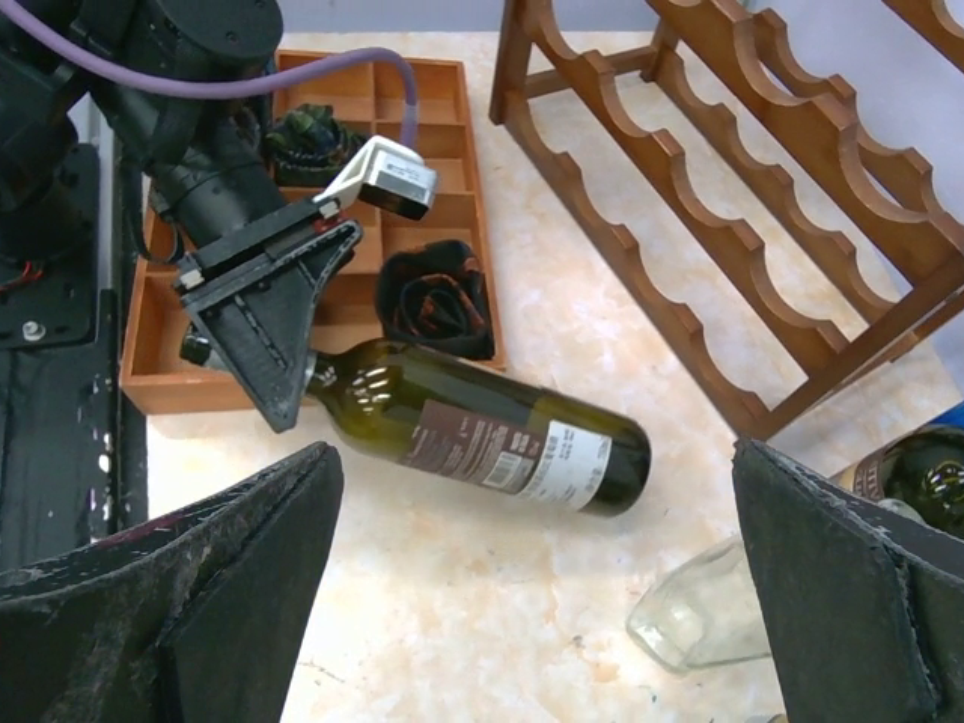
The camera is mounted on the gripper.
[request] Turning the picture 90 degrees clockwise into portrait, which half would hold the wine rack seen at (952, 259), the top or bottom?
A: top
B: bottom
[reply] B
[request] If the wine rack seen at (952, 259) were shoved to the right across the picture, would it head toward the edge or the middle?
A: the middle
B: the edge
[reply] B
